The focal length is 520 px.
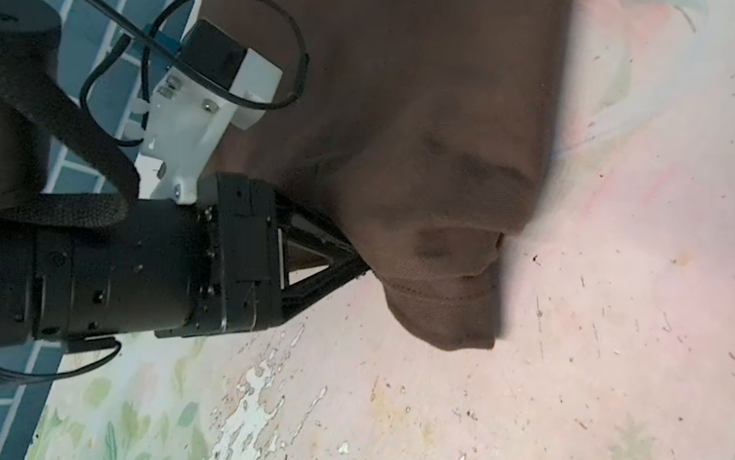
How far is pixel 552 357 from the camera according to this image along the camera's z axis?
23.4 cm

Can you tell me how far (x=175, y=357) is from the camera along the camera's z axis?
1.582 ft

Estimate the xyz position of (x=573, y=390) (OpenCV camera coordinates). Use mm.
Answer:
(94, 69, 223)

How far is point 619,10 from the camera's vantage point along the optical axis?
244mm

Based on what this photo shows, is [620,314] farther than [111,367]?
No

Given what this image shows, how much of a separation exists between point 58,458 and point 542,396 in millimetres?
530

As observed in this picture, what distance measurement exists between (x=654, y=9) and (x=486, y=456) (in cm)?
22.3

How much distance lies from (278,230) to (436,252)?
0.253 ft

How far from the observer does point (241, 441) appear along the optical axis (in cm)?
39.2

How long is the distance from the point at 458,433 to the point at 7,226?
0.654 ft

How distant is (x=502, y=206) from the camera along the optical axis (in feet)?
0.843

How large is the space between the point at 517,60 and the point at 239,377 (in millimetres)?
287

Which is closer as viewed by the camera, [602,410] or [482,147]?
[602,410]

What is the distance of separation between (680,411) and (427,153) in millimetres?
173

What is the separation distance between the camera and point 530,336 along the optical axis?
245 millimetres

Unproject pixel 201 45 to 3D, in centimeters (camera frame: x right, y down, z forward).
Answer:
(-7.5, -8.3, 27.4)

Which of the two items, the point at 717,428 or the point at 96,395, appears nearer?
the point at 717,428

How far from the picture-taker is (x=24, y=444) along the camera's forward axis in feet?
2.297

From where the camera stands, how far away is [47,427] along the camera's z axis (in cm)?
63.0

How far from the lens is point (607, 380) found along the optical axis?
0.212m

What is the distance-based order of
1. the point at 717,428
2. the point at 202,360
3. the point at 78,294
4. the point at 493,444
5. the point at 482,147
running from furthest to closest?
the point at 202,360, the point at 482,147, the point at 493,444, the point at 78,294, the point at 717,428

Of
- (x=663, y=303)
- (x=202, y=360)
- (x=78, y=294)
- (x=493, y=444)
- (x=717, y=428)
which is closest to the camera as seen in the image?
(x=717, y=428)

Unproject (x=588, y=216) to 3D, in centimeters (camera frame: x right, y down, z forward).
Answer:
(10.7, -0.6, 23.4)
